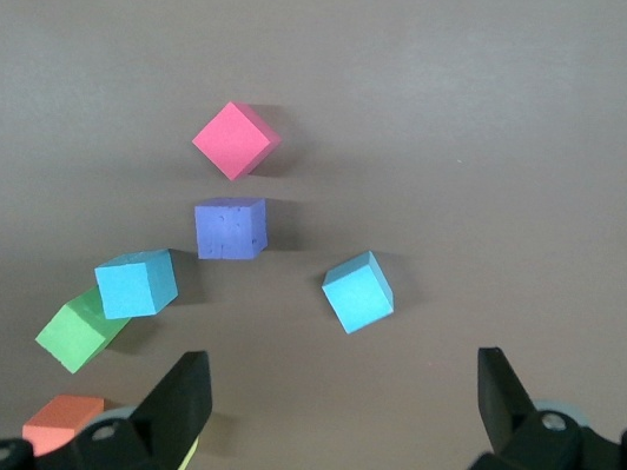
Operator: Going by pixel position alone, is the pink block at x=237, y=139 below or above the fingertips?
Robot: Above.
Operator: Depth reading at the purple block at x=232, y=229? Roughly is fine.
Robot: Approximately 49 cm.
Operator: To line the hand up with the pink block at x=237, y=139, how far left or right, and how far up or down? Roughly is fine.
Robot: Left 13 cm, up 7 cm.
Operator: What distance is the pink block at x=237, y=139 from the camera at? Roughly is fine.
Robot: Approximately 48 cm.
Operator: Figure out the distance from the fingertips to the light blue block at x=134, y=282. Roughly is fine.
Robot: Approximately 43 cm.
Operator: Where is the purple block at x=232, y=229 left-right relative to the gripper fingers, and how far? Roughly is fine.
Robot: Left 14 cm.
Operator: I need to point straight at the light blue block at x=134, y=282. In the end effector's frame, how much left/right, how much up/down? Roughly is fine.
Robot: Left 25 cm, down 8 cm.
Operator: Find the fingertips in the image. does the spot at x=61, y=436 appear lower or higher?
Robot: Lower.
